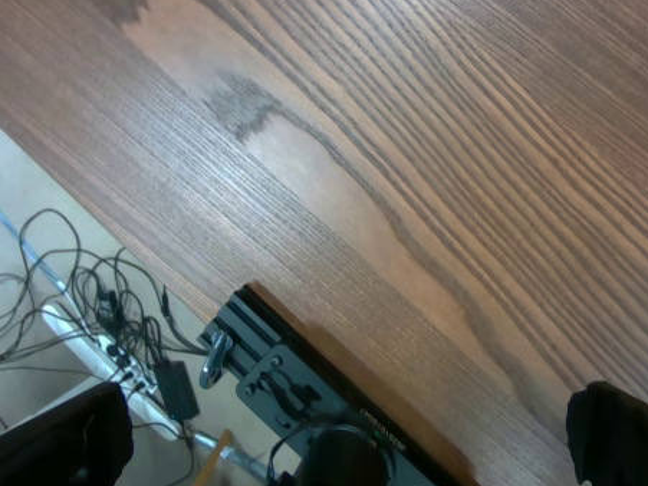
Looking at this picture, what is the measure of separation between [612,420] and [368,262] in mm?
257

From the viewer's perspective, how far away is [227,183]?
0.36 m

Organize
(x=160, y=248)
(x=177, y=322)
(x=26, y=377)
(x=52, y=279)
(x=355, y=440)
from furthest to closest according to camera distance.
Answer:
(x=26, y=377) > (x=52, y=279) > (x=177, y=322) > (x=160, y=248) > (x=355, y=440)

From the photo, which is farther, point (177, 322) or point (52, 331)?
point (52, 331)

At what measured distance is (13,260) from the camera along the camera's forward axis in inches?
66.01

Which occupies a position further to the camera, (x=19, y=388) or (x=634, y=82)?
(x=19, y=388)

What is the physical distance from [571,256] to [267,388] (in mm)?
239

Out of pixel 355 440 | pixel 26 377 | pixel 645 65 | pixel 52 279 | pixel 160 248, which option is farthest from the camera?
pixel 26 377

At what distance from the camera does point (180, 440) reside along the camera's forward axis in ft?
5.34

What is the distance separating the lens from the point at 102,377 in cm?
167.8

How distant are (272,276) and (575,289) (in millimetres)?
216

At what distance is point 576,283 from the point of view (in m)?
0.29

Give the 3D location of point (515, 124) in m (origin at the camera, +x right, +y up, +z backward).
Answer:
(0.117, 0.072, -0.276)

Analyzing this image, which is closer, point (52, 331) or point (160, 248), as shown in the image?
point (160, 248)

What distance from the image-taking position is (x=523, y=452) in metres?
0.33

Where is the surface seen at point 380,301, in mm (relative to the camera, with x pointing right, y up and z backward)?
(41, -42, -340)

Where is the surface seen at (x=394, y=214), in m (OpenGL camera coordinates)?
(0.049, 0.019, -0.319)

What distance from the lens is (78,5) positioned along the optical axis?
366 mm

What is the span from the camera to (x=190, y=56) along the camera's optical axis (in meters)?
0.34

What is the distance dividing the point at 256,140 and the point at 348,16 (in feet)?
0.35

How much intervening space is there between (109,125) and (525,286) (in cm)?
33.9

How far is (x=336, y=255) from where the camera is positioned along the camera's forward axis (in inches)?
13.48

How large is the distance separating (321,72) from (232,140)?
0.277 feet
